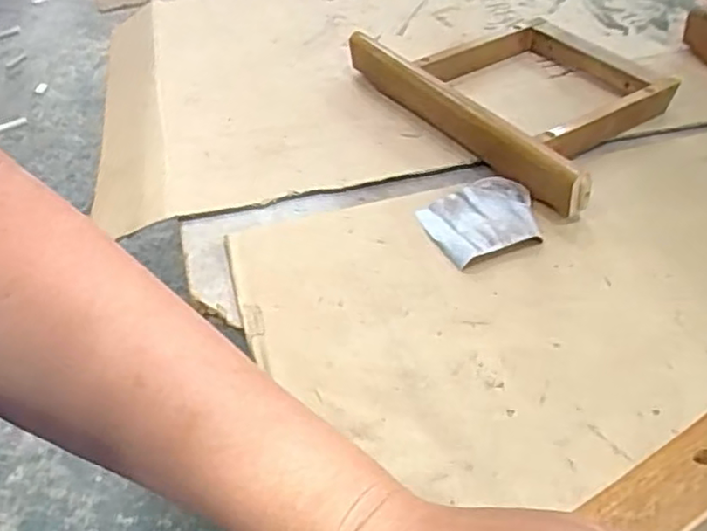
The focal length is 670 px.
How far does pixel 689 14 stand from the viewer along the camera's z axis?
1.098 m

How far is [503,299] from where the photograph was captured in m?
0.729

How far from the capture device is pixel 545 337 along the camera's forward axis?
0.690 metres

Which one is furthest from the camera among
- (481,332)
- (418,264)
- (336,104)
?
(336,104)

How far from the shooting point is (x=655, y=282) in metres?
0.739

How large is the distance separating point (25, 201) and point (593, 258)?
2.103ft

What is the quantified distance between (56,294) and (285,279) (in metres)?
0.518

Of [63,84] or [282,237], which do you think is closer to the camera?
[282,237]

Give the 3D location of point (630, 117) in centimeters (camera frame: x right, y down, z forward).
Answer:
(38.5, -20.5, 92.7)

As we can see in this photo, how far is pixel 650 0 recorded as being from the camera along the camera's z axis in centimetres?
123.6

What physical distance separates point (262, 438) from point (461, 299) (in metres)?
0.519

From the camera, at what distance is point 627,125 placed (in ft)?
3.043

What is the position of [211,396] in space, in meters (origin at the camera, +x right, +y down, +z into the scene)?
(-0.052, 0.047, 0.243)

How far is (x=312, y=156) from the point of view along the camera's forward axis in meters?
0.951

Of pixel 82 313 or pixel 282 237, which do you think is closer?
pixel 82 313

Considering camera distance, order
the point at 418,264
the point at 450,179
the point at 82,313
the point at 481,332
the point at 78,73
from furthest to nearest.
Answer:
the point at 78,73, the point at 450,179, the point at 418,264, the point at 481,332, the point at 82,313

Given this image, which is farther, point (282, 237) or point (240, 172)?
point (240, 172)

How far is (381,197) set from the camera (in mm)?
876

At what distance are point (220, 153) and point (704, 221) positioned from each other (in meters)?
0.660

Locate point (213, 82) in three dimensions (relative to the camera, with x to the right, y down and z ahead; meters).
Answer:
(-0.246, -0.322, 1.175)

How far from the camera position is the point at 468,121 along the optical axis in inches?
35.31

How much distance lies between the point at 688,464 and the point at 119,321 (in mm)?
232

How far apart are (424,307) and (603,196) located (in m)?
0.292
